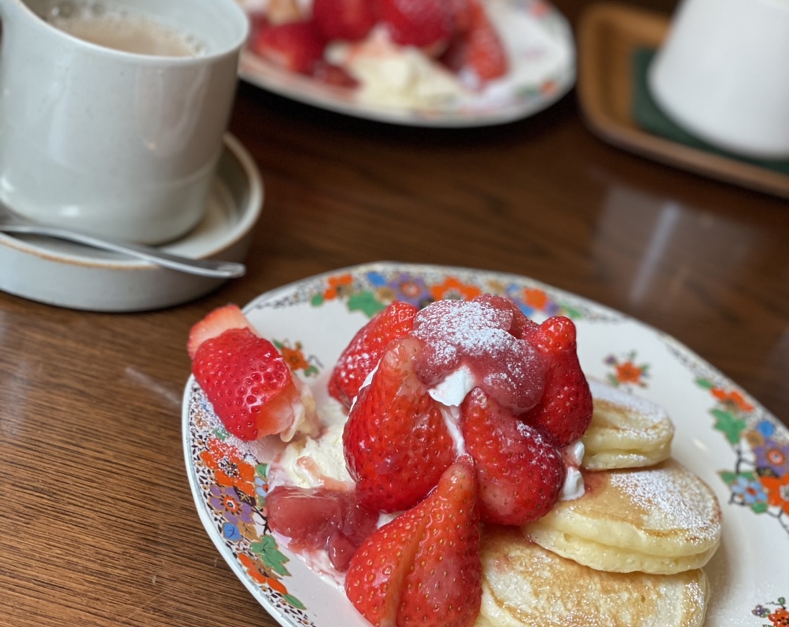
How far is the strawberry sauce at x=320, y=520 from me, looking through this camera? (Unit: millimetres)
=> 400 mm.
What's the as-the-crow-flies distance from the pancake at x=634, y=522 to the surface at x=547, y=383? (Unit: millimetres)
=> 50 mm.
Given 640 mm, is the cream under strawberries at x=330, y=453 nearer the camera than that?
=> Yes.
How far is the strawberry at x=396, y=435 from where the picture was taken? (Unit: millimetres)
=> 384 mm.
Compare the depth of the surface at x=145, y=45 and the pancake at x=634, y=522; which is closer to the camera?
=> The pancake at x=634, y=522.
